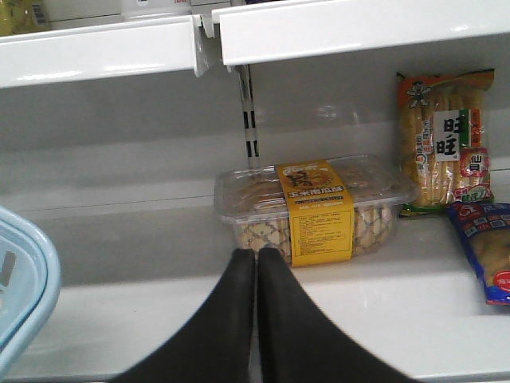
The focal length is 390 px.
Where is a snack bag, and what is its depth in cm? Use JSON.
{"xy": [443, 149], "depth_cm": 55.0}
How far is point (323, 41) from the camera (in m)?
0.22
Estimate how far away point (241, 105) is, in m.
0.61
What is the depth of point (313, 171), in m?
0.52
